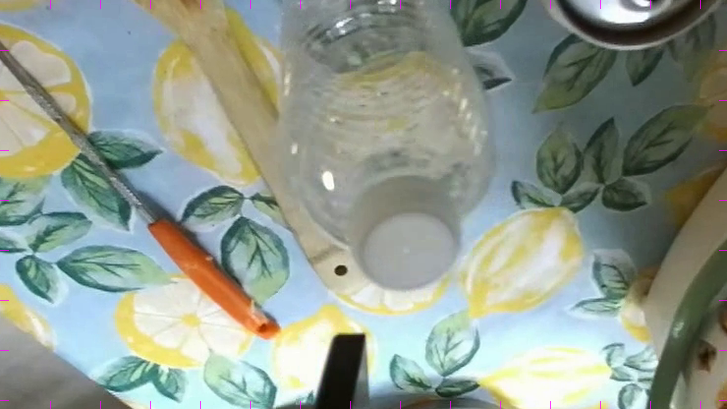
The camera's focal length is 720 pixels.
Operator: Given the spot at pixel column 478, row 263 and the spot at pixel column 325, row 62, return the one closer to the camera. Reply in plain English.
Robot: Between the spot at pixel column 478, row 263 and the spot at pixel column 325, row 62, the lens is nearest to the spot at pixel column 325, row 62.
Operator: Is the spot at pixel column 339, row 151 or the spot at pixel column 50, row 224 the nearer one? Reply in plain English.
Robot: Looking at the spot at pixel column 339, row 151 and the spot at pixel column 50, row 224, the camera sits closer to the spot at pixel column 339, row 151.
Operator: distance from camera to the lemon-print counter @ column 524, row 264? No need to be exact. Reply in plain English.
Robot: The camera is separated from the lemon-print counter @ column 524, row 264 by 43cm.
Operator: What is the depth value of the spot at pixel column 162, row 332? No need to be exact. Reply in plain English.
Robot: The spot at pixel column 162, row 332 has a depth from the camera of 44cm.
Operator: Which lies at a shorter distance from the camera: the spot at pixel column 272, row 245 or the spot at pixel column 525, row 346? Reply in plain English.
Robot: Comparing the spot at pixel column 272, row 245 with the spot at pixel column 525, row 346, the nearer to the camera is the spot at pixel column 272, row 245.
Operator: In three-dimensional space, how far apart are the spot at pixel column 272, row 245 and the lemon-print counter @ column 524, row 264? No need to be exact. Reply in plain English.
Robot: Taking depth into account, the spot at pixel column 272, row 245 and the lemon-print counter @ column 524, row 264 are 15cm apart.
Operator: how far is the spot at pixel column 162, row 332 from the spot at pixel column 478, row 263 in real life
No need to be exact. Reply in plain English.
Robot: The vector from the spot at pixel column 478, row 263 to the spot at pixel column 162, row 332 has a length of 19cm.
